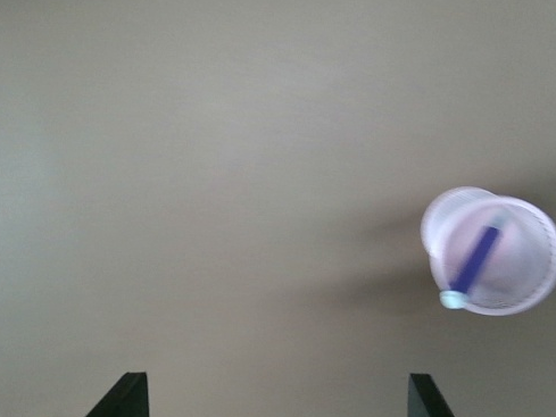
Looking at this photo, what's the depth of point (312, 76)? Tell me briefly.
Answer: Close to 41.6cm.
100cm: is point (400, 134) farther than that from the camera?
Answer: no
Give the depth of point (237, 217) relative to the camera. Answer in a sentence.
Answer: Point (237, 217) sits about 45.2cm away.
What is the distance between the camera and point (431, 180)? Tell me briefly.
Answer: Roughly 40.8cm from the viewpoint.
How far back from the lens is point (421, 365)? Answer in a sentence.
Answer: The camera is 43.8cm from point (421, 365).
